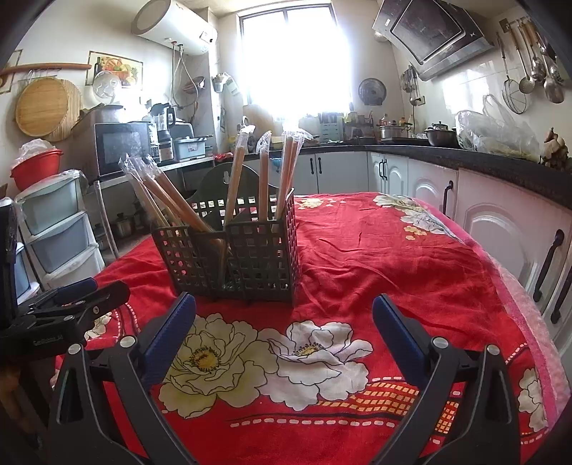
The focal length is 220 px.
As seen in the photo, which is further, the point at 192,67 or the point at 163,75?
the point at 192,67

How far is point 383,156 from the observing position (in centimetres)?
117.7

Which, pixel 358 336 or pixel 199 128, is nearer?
pixel 358 336

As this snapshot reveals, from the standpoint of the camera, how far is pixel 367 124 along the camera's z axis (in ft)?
6.057

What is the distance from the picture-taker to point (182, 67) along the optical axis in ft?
4.694

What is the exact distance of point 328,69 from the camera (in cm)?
182.7

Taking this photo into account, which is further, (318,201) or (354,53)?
(354,53)

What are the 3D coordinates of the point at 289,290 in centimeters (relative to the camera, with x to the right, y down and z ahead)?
(0.6, 6.3, 24.7)

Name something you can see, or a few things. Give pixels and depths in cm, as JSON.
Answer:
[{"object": "plastic-wrapped wooden chopsticks", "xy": [236, 172], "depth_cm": 20.3}]

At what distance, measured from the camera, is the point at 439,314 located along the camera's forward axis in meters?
0.182

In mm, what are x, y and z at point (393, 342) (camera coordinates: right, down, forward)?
(49, 48, 82)

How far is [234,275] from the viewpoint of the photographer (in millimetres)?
255

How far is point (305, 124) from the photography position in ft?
6.718

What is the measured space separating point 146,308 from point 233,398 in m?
0.196

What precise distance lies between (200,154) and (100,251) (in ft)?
3.629

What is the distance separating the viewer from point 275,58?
1869 mm

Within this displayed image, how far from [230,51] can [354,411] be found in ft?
9.410
